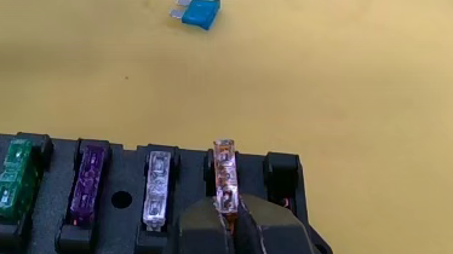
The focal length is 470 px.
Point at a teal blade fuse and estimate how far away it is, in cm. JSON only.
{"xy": [201, 11], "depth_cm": 19.4}
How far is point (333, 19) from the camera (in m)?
0.201
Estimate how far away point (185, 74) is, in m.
0.174
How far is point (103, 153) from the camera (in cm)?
11.8
